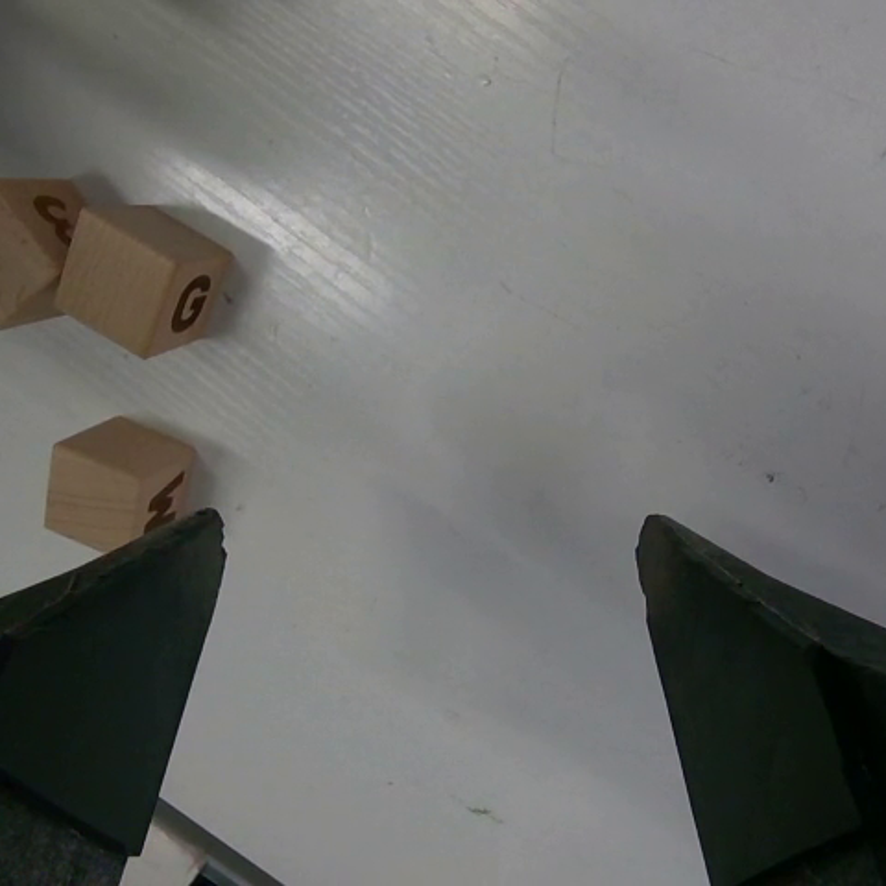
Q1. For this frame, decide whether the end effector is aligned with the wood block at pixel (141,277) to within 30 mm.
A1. No.

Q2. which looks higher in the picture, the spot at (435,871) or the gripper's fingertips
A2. The gripper's fingertips.

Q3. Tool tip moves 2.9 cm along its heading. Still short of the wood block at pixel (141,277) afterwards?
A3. Yes.

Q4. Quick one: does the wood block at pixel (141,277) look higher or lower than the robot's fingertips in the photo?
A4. Higher.

